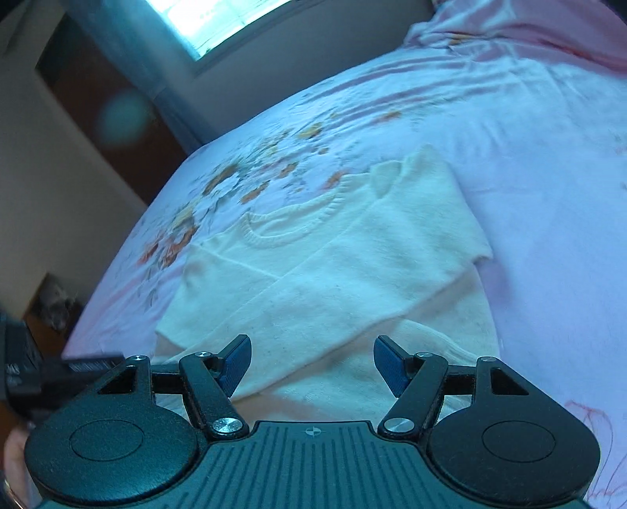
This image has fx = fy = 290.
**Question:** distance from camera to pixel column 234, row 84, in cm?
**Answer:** 159.5 centimeters.

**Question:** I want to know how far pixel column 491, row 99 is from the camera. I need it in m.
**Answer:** 0.319 meters.

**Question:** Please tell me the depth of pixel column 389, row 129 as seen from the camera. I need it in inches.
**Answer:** 15.7 inches.

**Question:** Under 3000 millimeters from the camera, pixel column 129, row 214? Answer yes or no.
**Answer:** Yes.

